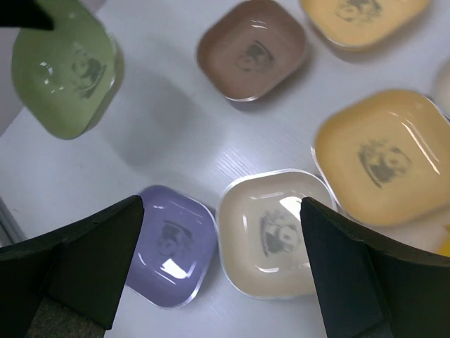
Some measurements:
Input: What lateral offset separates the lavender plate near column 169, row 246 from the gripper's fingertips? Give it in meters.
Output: Close to 0.084 meters left.
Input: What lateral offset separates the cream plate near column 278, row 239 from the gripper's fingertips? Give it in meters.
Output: Close to 0.065 meters right.
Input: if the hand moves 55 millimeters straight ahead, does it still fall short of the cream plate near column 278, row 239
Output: Yes
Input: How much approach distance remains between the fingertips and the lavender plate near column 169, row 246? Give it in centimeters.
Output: About 8.6 centimeters along the axis.
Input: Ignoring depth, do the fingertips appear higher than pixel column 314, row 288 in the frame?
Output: Yes.
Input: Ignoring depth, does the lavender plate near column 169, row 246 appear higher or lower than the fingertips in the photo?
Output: In the photo, the lavender plate near column 169, row 246 appears lower than the fingertips.
